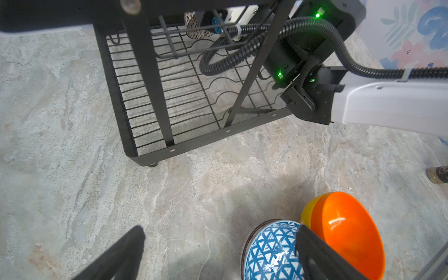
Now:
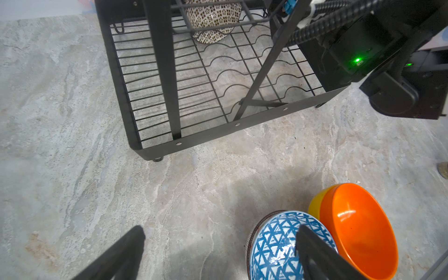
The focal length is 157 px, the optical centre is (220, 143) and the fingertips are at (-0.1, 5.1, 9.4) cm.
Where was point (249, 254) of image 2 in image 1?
[243, 262]
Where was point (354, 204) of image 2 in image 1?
[344, 211]
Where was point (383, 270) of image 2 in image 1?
[372, 274]
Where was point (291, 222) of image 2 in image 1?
[283, 231]
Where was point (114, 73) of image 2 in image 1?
[110, 83]
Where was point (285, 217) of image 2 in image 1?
[277, 226]
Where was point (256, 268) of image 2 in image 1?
[251, 276]
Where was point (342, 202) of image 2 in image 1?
[332, 210]
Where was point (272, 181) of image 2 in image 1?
[266, 189]
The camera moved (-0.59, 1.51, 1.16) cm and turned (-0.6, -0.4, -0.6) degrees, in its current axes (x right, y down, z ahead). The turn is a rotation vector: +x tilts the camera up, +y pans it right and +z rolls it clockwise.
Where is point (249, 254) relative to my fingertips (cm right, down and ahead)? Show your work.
Same point in image 1: (243, 262)
Lens distortion: small
Without the rotation = (243, 262) rotated by (0.6, 0.4, 0.6) degrees = (243, 260)
Shift in x = 243 - 249 = -6 px, too small to triangulate
Depth by eye ≈ 18.9 cm
Right of the camera ≈ 3.5 cm
Down from the camera ≈ 12.5 cm
Offset = (right, down, depth) - fingertips = (3.5, 12.5, 18.9) - (-0.1, 5.1, 9.4) = (3.6, 7.4, 9.5) cm
If I closed now, would that point be between the fingertips? no
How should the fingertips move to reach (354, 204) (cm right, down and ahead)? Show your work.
Same point in image 1: (344, 211)
Lens distortion: small
Without the rotation = (344, 211) rotated by (0.6, 0.4, 0.6) degrees = (345, 211)
Shift in x = 345 - 354 = -9 px, too small to triangulate
Depth by eye ≈ 25.0 cm
Right of the camera ≈ 21.4 cm
Down from the camera ≈ 9.1 cm
Offset = (right, down, depth) - fingertips = (21.4, 9.1, 25.0) - (-0.1, 5.1, 9.4) = (21.5, 4.0, 15.6) cm
If I closed now, would that point be between the fingertips? no
